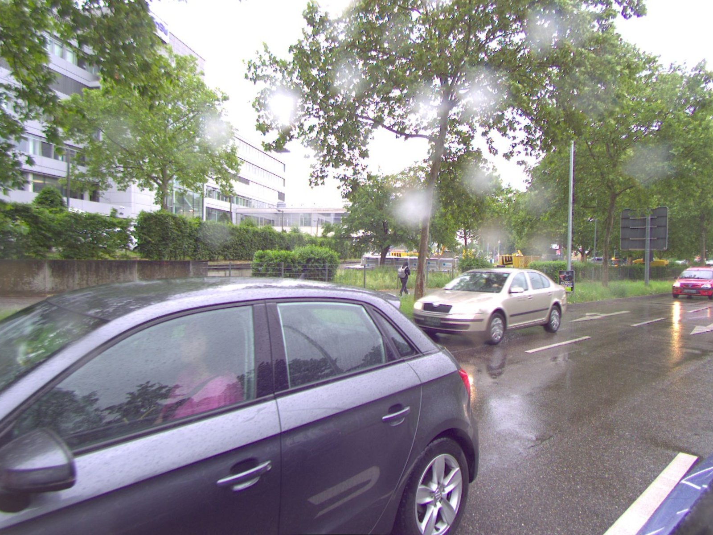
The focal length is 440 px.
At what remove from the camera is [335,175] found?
14838 mm

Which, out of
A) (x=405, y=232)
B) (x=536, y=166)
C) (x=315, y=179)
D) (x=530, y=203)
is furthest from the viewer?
(x=405, y=232)

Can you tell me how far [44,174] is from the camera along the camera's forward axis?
1816 inches

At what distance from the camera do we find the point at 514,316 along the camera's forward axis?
29.8 ft

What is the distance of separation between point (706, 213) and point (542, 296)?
43203 millimetres

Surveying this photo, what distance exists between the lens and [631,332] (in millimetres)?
10324

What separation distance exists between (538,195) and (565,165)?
250 cm

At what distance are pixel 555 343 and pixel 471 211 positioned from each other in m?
7.98

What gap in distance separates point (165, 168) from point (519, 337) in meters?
28.0

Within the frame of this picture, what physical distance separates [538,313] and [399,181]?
89.1 feet

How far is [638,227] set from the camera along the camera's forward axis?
2983cm

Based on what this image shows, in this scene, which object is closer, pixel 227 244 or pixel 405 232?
pixel 227 244

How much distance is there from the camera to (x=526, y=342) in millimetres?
8907

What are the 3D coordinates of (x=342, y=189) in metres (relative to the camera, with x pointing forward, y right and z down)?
(15.39, -0.49, -2.61)

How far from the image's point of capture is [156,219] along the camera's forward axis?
17109mm

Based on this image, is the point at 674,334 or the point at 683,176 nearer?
the point at 674,334

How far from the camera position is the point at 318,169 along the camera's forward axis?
13725 mm

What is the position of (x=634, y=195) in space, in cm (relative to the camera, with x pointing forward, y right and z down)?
(2795, 1713, -427)

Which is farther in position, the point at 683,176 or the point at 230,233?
the point at 683,176

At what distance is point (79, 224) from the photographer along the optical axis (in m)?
15.3

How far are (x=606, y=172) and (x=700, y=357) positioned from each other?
19472 mm

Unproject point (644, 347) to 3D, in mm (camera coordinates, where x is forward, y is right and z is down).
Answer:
(8317, 5255, 1414)

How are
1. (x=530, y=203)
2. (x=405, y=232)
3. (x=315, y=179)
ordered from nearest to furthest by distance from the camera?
(x=315, y=179), (x=530, y=203), (x=405, y=232)
